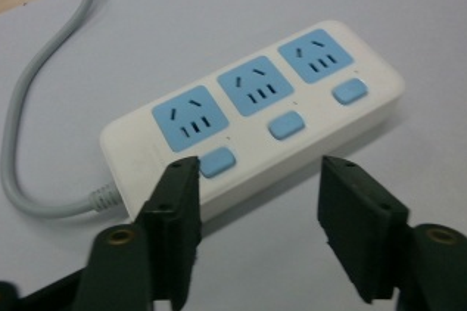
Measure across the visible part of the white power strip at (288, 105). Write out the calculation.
Physical span ≈ 16.7 cm
Opposite edges: (119, 190), (382, 58)
Span in the image = √((382 − 119)² + (190 − 58)²) = 294 px
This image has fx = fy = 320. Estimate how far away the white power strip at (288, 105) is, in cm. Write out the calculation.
Depth = focal length × physical span ÷ span in the image = 320 × 16.7 ÷ 294 = 18.2 cm
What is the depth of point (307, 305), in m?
0.159
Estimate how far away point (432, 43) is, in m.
0.235
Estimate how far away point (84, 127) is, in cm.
21.9
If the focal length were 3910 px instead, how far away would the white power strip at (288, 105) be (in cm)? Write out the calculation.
Depth = focal length × physical span ÷ span in the image = 3910 × 16.7 ÷ 294 = 222.1 cm
